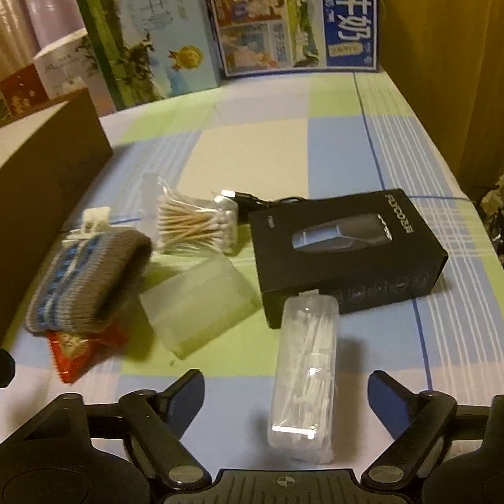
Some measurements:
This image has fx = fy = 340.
I'd like to know the width of the black product box @ (x=366, y=249). 3 in
